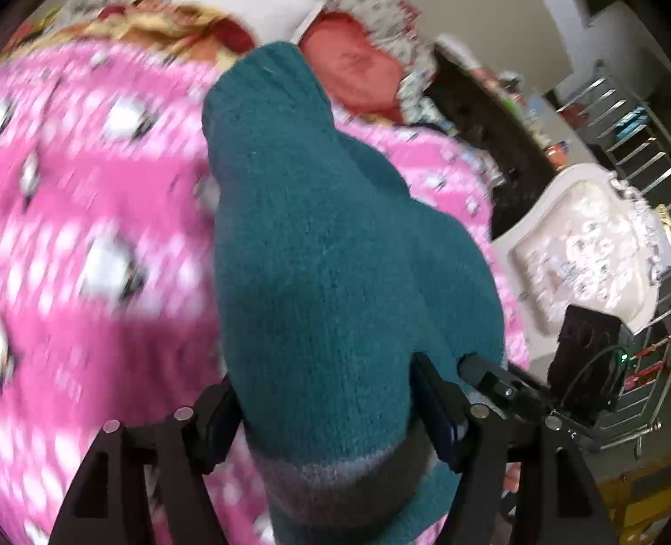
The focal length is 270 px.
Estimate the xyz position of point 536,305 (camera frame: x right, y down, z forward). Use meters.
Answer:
(0.571, 0.084, 0.609)

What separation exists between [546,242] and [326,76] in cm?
75.3

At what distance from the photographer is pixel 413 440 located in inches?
3.13

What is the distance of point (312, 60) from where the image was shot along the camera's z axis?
1.915 ft

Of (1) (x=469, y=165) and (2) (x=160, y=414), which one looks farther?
(1) (x=469, y=165)

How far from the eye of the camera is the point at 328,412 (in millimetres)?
66

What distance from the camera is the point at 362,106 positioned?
0.650 metres

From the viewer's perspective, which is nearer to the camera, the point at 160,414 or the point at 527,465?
the point at 527,465

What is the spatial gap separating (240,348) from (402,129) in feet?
2.102

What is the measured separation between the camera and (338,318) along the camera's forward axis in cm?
7.4

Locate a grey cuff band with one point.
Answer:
(342, 490)

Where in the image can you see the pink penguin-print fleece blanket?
(92,201)

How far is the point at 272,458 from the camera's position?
0.069 metres

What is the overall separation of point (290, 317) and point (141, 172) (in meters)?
0.196

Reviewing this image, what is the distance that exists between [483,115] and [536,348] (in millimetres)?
887

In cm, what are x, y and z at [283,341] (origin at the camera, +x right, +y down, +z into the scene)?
(-1.4, 1.9, 7.2)

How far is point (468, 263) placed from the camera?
0.163 metres

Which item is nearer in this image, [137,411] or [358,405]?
[358,405]

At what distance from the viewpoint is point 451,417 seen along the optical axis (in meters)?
0.064
